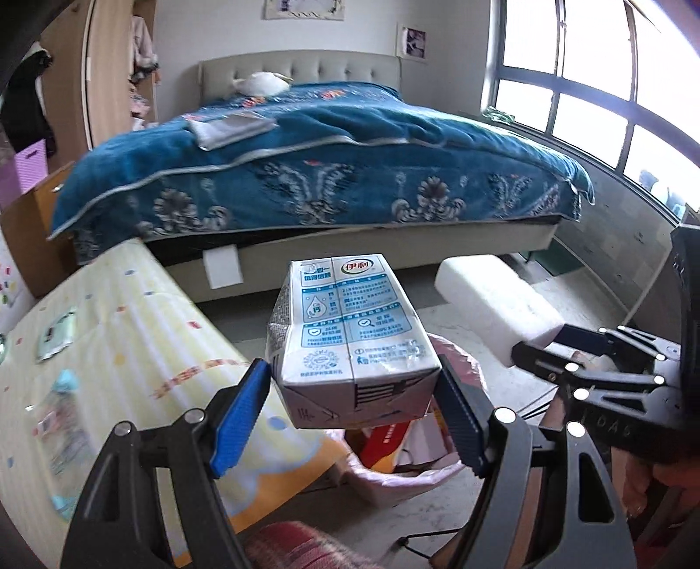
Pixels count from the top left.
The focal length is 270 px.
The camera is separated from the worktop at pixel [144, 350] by 20.7cm.
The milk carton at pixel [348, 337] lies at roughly 12.2cm from the camera.
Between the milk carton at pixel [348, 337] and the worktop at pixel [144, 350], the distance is 22.3cm.
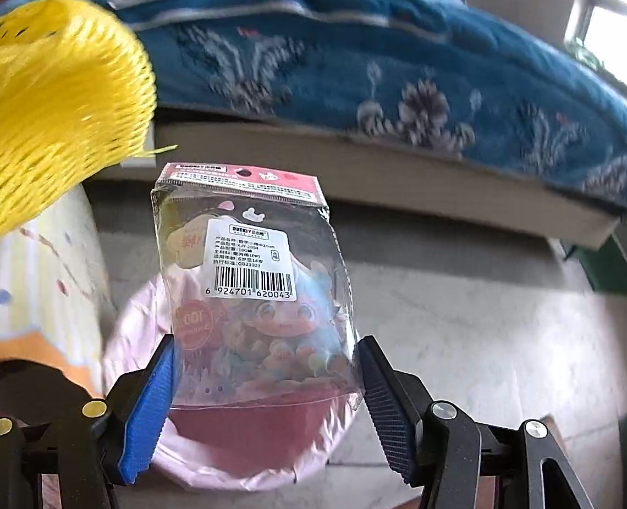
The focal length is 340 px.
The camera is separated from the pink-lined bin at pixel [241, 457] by 33.8cm.
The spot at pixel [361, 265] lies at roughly 78.6cm from the camera.
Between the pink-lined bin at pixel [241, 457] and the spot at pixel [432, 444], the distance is 35.0cm.
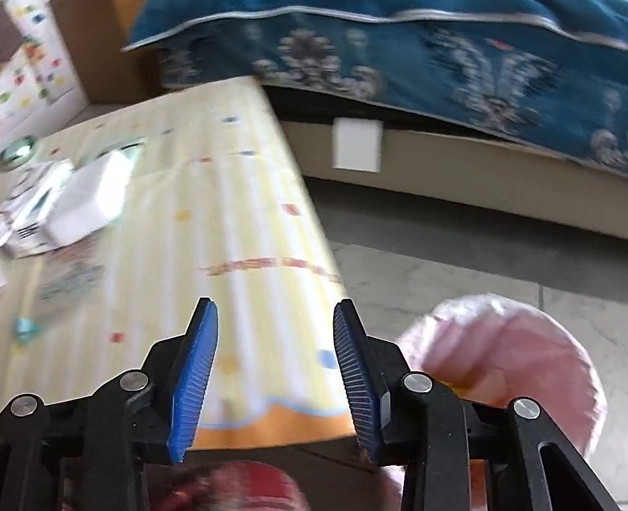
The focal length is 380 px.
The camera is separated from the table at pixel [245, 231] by 30.5cm.
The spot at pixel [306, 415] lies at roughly 21.5cm from the camera.
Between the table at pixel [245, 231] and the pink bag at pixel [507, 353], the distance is 37.3cm.
